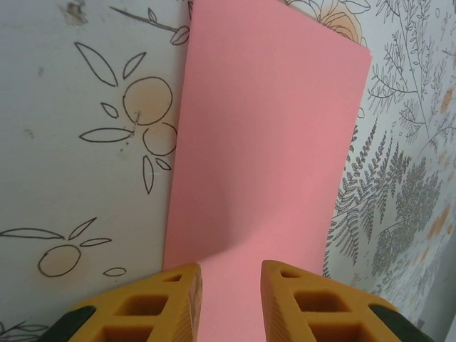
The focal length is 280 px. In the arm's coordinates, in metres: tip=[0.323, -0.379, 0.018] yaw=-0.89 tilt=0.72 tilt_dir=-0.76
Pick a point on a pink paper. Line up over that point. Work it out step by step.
Pink paper: at (271, 142)
Where the gripper would land: (216, 264)
Error right in the picture ≈ 0.025 m
Error up in the picture ≈ 0.039 m
Picture right, in the arm's axes = (cos(yaw), sin(yaw)) = (cos(-0.89), sin(-0.89)) = (0.629, -0.777)
Picture up, in the arm's axes = (-sin(yaw), cos(yaw)) = (0.777, 0.629)
Move = error right × picture right + error up × picture up = 0.025 × (0.629, -0.777) + 0.039 × (0.777, 0.629) = (0.046, 0.005) m
Target = tip + move = (0.323, -0.379) + (0.046, 0.005) = (0.369, -0.374) m
Length of the move = √(0.046² + 0.005²) = 0.046 m
Lined up before moving (within 0.02 m)? 0.046 ≥ 0.02, so no
